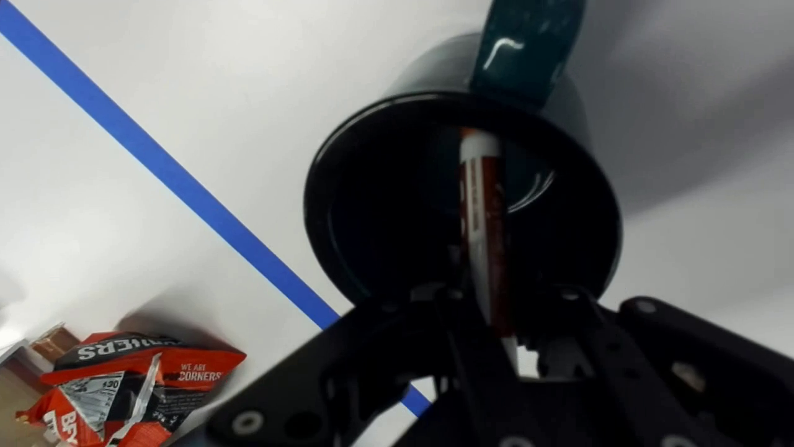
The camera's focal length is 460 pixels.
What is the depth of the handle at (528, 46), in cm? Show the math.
Actual size ≈ 2.3 cm
Edge pixels: (483, 32), (567, 58)
Size in pixels = √((567 - 483)² + (58 - 32)²) = 88 px
Depth = focal length × actual size / size in pixels = 460 × 2.3 / 88 = 12.0 cm
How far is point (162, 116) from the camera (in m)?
0.271
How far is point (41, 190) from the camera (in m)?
0.335
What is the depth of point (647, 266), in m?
0.249
